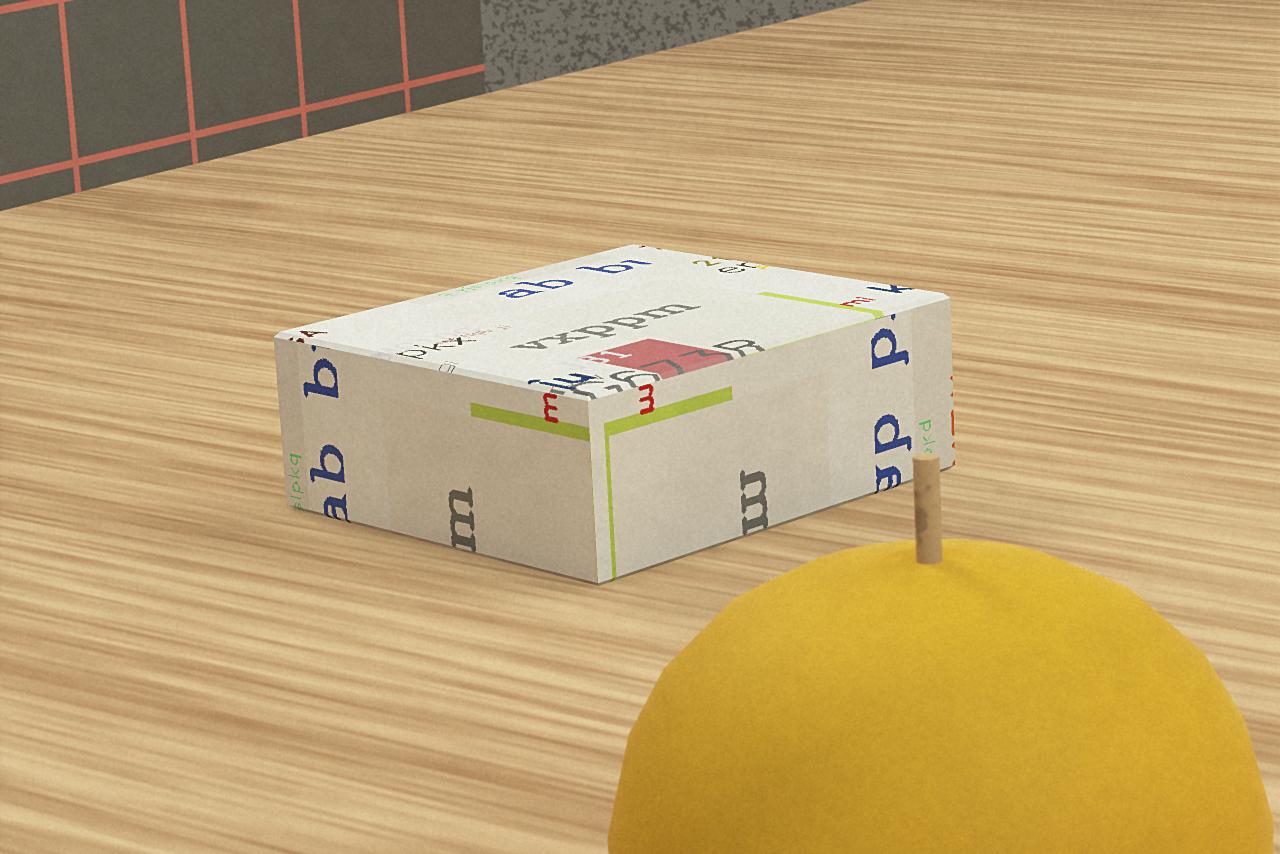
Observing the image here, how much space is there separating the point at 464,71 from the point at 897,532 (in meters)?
0.88

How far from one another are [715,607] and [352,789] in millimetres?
84

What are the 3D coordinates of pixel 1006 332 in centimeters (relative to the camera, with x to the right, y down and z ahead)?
(6.9, -1.8, 68.1)

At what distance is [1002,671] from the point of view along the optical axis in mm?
324

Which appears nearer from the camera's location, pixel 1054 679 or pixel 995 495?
pixel 1054 679

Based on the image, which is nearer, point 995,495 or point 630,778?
point 630,778

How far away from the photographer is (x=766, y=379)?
1.821 feet

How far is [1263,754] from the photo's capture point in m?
0.45

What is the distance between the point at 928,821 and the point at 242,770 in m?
0.17

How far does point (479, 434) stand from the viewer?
548 millimetres

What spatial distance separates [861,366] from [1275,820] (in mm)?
155

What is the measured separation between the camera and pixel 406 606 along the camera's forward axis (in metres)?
0.53

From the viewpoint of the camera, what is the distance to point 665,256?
62.1cm

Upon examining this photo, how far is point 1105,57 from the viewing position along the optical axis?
0.99 meters

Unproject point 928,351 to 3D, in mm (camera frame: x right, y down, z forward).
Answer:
(46, -12, 581)

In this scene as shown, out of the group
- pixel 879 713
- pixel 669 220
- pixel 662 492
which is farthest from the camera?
pixel 669 220

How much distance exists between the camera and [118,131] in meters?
1.27

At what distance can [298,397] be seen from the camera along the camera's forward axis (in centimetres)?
57.9

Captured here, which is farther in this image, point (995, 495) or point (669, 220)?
point (669, 220)

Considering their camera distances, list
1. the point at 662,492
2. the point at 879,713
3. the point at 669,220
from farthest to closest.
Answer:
the point at 669,220 > the point at 662,492 > the point at 879,713

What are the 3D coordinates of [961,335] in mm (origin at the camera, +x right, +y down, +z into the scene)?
(60, -17, 681)

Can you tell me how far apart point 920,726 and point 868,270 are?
1.393ft
